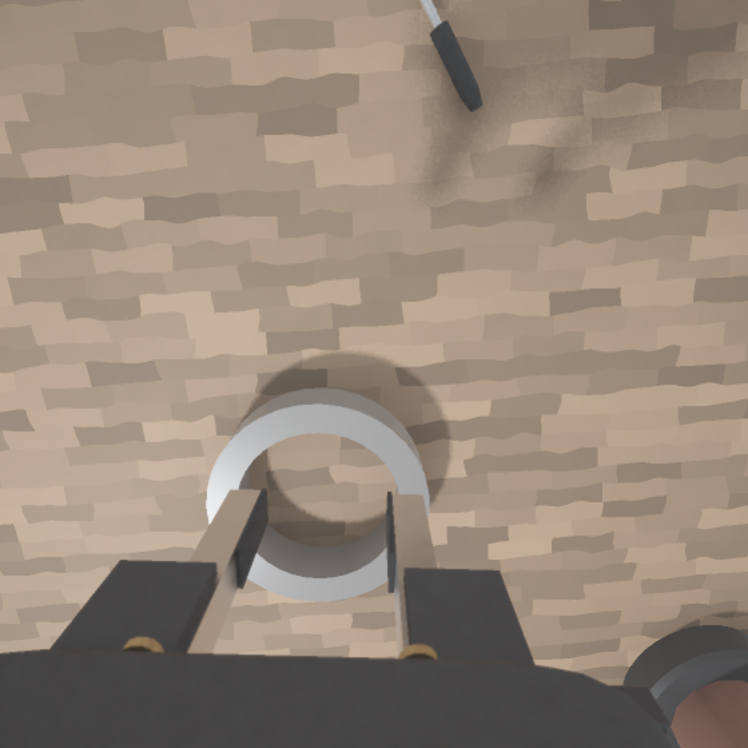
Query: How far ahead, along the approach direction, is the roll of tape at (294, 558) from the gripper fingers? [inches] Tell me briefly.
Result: 3.6 inches or so.
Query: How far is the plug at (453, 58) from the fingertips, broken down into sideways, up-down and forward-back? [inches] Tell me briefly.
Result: 1.7 inches right, 5.3 inches up and 4.1 inches forward in the hand's frame.
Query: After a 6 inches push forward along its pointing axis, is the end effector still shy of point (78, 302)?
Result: No.
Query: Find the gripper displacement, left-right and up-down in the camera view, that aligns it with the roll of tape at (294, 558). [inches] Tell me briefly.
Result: I'd say 1.1 inches left and 3.5 inches down.
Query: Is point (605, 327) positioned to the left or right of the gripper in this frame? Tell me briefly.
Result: I'd say right.
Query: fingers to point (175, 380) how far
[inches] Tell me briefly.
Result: That's about 5.3 inches.
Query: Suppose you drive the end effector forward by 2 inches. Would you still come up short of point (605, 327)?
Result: Yes.
